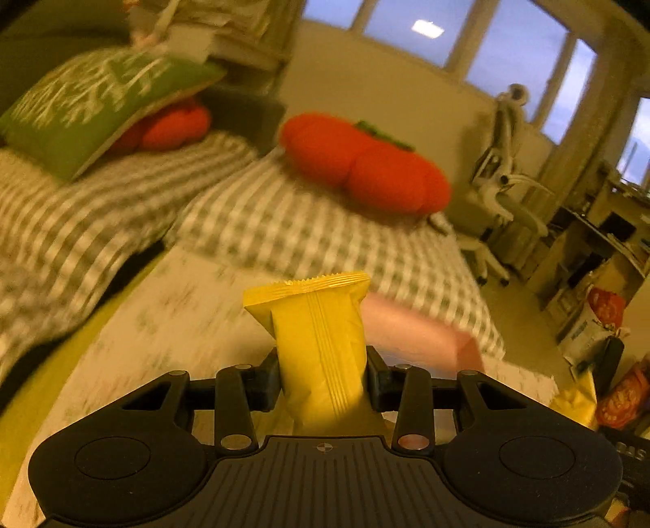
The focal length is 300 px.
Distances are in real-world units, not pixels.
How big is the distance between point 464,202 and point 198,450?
2.366 meters

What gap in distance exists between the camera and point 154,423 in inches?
2.39

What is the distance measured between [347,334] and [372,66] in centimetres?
214.6

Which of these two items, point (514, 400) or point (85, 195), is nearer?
point (514, 400)

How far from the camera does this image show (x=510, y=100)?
1169 millimetres

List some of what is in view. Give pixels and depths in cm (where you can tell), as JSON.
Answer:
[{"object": "plump red tomato-shaped plush cushion", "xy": [366, 167], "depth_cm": 46.7}, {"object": "floral bedspread", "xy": [175, 309], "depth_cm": 31.3}, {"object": "white swivel chair", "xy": [500, 191], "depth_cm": 136.4}, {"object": "green embroidered pillow", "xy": [89, 106]}, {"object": "plain yellow snack packet", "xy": [317, 329], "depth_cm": 12.1}, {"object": "grey-and-white checked quilt", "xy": [284, 228], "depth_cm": 42.0}]

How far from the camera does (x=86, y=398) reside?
19.1 centimetres

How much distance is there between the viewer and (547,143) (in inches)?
66.34

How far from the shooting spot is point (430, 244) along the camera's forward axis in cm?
57.7

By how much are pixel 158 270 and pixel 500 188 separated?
156.6 cm

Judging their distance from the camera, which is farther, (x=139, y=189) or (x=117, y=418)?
(x=139, y=189)

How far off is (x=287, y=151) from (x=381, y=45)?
1.772 meters

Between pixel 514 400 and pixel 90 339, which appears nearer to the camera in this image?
pixel 514 400

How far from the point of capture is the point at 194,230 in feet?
1.256

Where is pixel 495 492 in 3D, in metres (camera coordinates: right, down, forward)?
(0.032, 0.039, 0.040)

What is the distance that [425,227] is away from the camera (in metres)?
0.664

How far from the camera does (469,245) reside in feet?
5.640

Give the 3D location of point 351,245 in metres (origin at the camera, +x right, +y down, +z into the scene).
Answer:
(0.038, -0.053, 0.446)
